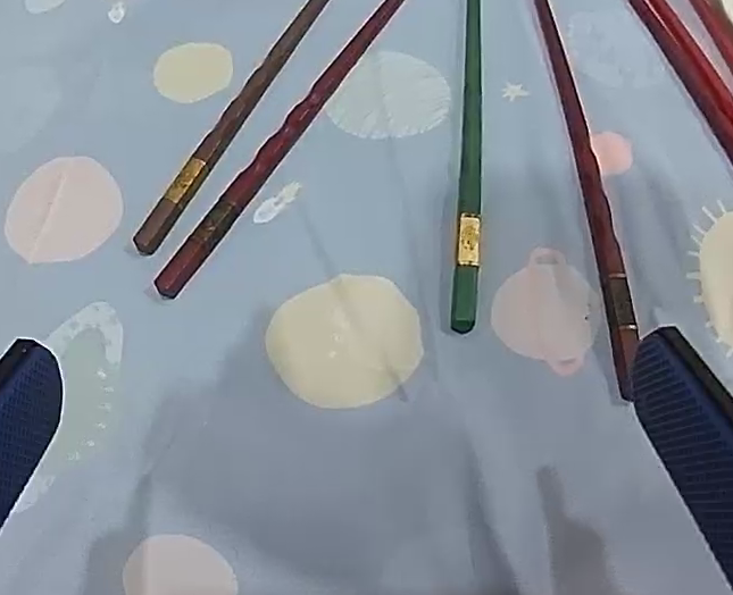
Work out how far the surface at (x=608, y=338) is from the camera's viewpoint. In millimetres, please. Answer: Approximately 209 millimetres
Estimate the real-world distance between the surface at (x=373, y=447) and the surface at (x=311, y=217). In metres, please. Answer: Approximately 0.083 metres
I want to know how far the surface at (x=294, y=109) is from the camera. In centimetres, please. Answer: Approximately 25.7 centimetres
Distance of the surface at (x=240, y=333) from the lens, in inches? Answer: Approximately 8.5 inches
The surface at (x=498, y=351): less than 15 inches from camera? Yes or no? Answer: Yes
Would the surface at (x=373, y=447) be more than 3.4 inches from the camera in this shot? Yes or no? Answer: Yes
